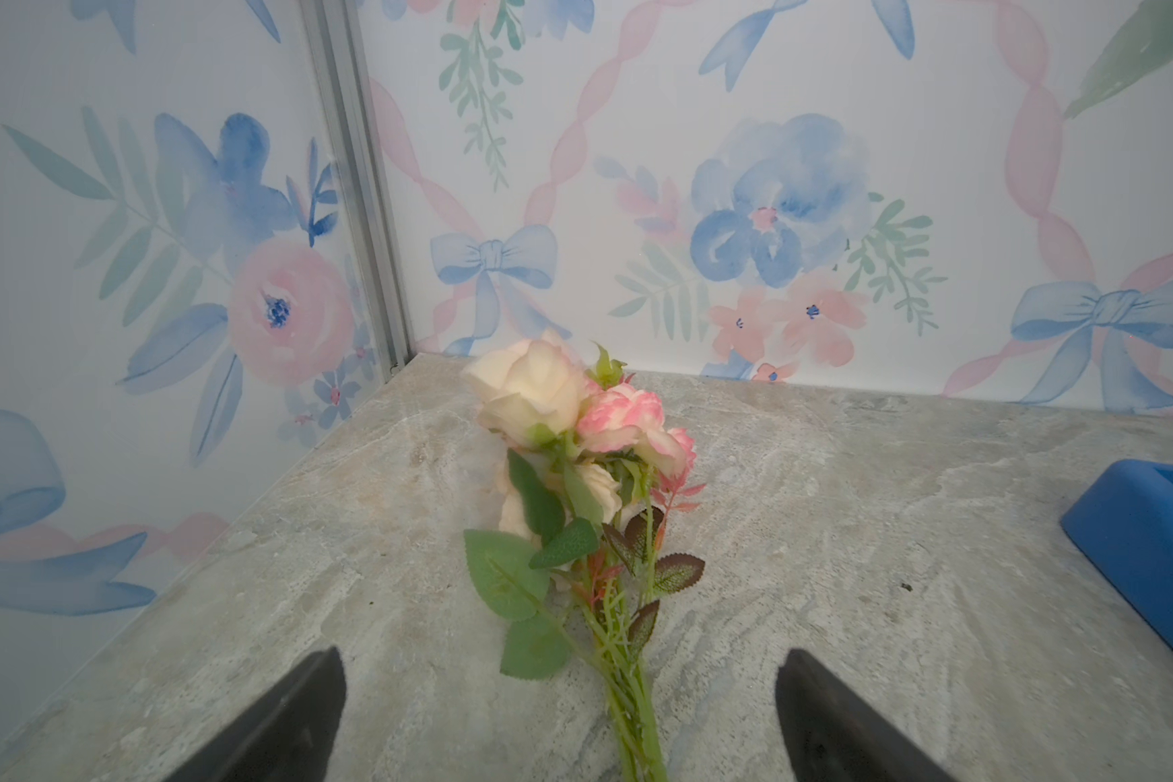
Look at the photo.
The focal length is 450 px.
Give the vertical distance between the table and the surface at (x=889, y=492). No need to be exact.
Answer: 0 cm
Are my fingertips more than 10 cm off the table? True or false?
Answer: true
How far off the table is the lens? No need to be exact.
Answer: 21 cm
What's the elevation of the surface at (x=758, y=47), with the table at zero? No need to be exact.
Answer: 25 cm
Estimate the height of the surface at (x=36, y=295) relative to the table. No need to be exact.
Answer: 14 cm
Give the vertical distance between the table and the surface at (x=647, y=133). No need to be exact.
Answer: 20 cm
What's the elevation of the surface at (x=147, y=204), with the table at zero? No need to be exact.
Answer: 17 cm
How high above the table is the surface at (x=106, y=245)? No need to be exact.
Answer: 16 cm
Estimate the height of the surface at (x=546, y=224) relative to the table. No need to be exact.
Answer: 13 cm
